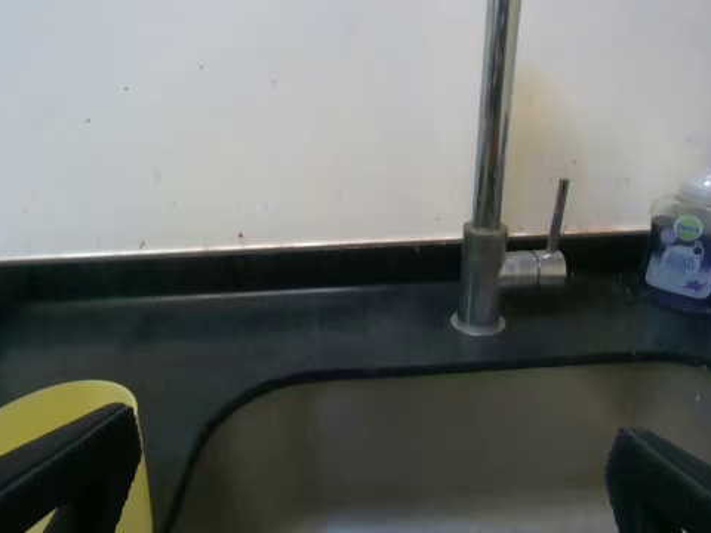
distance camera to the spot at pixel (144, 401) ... 36.5cm
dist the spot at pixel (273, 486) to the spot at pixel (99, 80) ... 37.8cm
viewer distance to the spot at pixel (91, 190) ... 47.2cm
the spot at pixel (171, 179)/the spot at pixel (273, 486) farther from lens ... the spot at pixel (171, 179)
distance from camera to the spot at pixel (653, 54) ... 44.2cm
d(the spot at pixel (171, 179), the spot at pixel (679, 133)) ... 50.2cm
